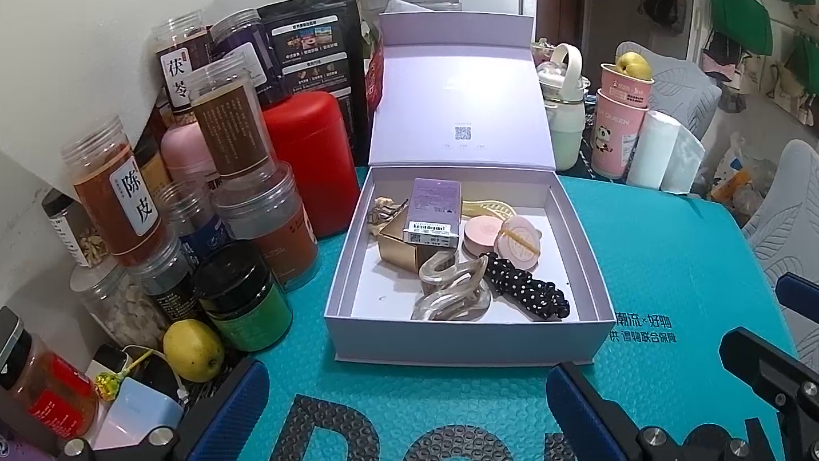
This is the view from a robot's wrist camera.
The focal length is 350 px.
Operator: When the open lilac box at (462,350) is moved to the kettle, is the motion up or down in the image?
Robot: up
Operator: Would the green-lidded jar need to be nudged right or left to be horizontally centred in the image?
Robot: right
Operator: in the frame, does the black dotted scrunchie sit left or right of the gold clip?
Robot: right
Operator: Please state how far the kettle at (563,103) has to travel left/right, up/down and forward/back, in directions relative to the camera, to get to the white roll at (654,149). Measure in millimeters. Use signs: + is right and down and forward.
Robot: +155, +51, -7
